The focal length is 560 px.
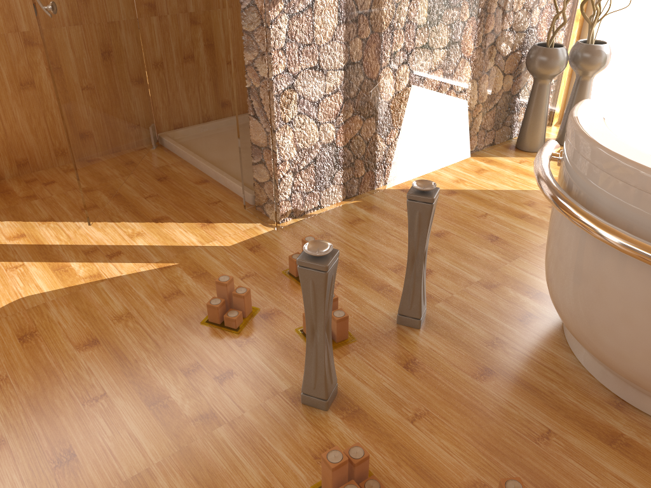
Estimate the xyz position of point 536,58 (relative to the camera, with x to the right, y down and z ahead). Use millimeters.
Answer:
(1044, -918, 2783)

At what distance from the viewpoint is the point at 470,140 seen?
292 centimetres

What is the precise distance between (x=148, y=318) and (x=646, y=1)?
2886 millimetres

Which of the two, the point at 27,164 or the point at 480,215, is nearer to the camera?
the point at 480,215

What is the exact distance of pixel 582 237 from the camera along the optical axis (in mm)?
1335

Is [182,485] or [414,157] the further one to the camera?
[414,157]

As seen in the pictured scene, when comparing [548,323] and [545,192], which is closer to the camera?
[545,192]

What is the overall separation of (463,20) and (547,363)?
5.27 feet

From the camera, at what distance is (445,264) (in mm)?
2089

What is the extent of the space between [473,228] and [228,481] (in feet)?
4.76

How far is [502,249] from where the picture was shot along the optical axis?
2.18 metres

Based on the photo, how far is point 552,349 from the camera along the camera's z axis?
1689mm

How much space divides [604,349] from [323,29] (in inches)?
56.1

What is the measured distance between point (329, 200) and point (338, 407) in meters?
1.13

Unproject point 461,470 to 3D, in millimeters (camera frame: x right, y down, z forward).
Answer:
(320, 535, 1330)

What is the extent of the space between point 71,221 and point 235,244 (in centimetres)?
75

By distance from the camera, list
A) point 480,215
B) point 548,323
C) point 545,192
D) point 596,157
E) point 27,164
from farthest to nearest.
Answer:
1. point 27,164
2. point 480,215
3. point 548,323
4. point 545,192
5. point 596,157

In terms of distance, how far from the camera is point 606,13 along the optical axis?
9.12 ft

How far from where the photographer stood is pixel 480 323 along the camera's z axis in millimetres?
1797

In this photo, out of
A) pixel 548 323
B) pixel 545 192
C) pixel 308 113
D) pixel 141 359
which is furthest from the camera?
pixel 308 113

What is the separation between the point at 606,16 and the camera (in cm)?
308

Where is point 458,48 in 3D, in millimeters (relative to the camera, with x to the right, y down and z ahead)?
(603, -890, 2567)

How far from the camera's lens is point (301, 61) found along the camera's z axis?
2.06 meters
